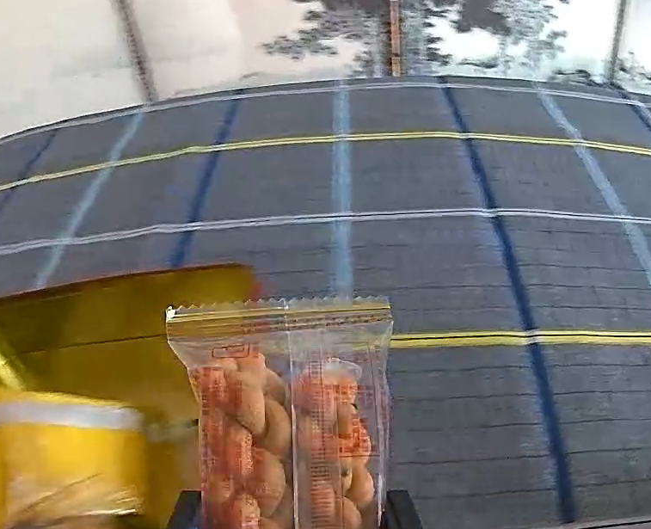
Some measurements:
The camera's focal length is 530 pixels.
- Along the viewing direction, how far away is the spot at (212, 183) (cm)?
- 40.2 cm
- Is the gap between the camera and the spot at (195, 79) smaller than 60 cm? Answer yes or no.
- No
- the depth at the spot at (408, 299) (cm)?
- 29.6 cm
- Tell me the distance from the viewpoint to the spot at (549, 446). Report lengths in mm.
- 221 mm
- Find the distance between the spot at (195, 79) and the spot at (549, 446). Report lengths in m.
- 0.971 m
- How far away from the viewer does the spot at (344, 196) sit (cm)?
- 37.4 cm
